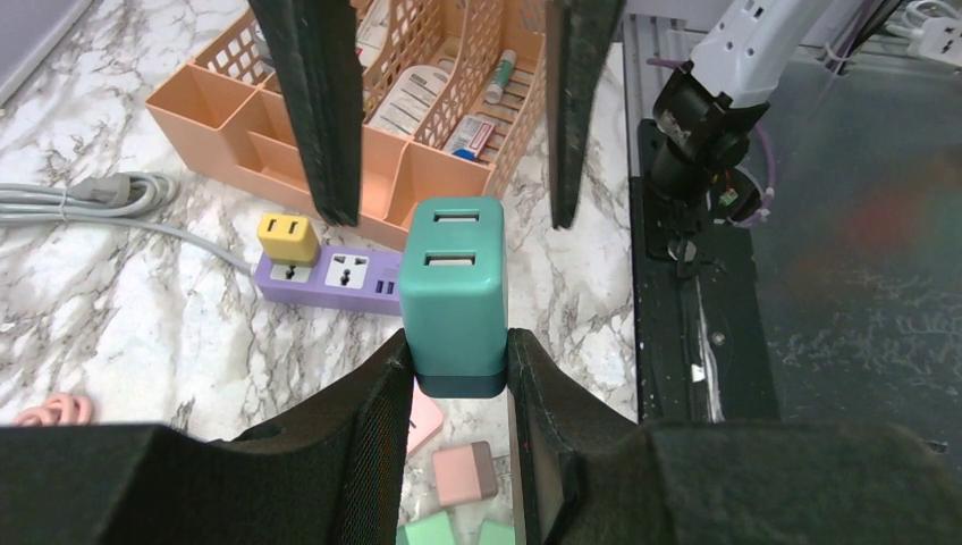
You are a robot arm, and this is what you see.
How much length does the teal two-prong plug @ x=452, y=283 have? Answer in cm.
About 5.7 cm
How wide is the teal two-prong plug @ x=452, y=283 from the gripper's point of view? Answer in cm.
About 2.6 cm
